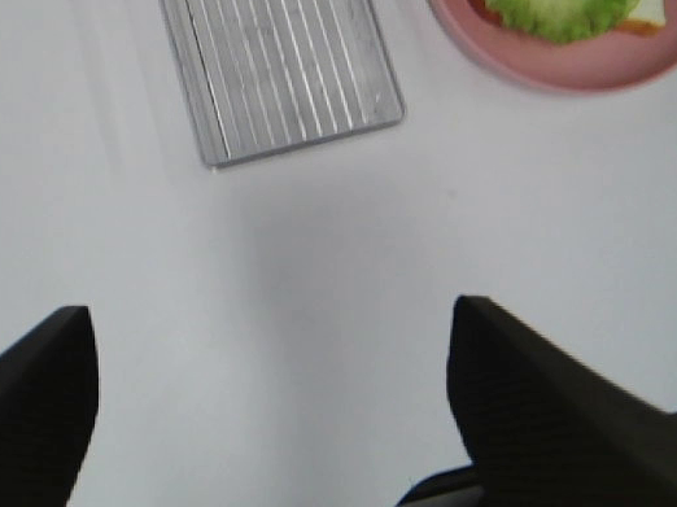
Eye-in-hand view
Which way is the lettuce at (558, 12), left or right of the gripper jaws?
Looks like right.
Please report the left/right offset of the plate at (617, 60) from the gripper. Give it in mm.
Looks like 246 mm right.
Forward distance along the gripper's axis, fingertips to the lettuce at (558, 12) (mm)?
Still 340 mm.
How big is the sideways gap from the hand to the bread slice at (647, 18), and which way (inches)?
That's 10.2 in right.
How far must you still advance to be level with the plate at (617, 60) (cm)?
34.1 cm from the fingertips.
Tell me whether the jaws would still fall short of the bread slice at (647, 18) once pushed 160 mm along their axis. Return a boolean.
True
